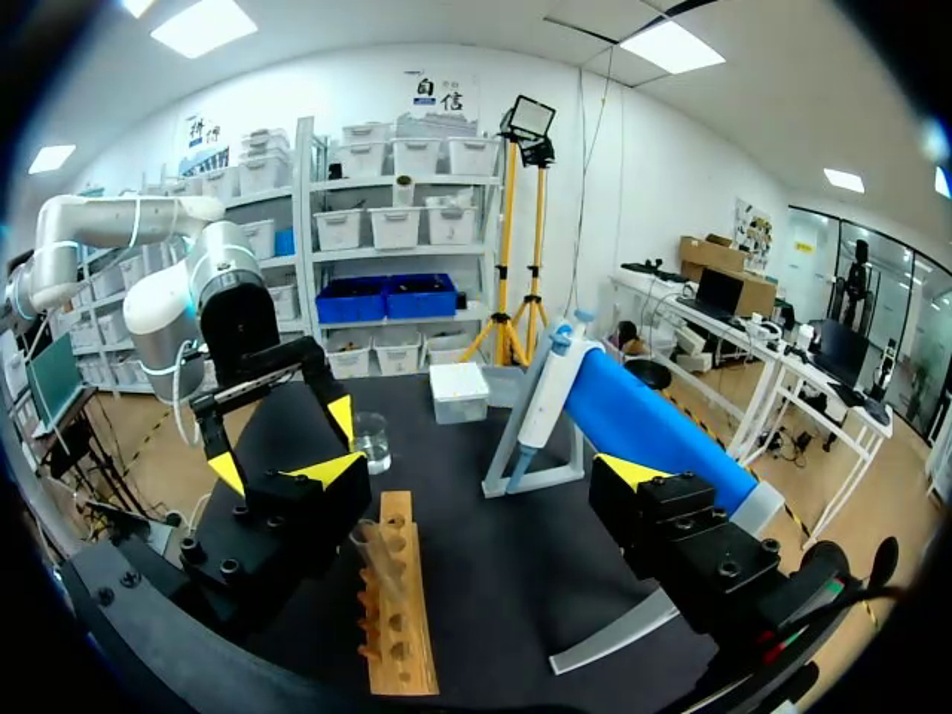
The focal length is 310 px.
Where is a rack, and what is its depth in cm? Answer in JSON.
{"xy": [394, 610], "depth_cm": 19.8}
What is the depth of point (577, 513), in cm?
39.8
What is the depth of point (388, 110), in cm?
171.7
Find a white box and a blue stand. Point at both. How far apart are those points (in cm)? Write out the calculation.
White box: pixel (458, 390), depth ≈ 59.2 cm
Blue stand: pixel (655, 432), depth ≈ 19.2 cm
Difference in the image plane ≈ 16.8 cm
Depth difference = 59.2 − 19.2 = 40.0 cm
Total distance = √(difference in the image plane² + depth difference²) = √(16.8² + 40.0²) = 43.4 cm
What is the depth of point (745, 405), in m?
1.930
